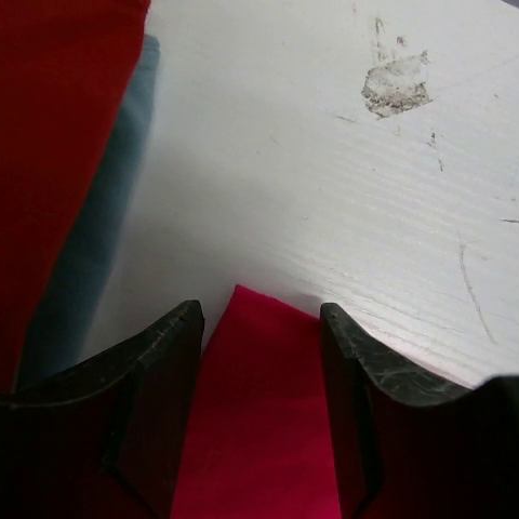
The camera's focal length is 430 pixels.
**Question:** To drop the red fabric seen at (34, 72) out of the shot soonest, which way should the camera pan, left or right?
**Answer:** Right

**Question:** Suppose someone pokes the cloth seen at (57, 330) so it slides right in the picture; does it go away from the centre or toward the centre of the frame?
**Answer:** Toward the centre

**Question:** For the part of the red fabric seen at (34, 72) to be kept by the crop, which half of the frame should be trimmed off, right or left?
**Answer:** Right

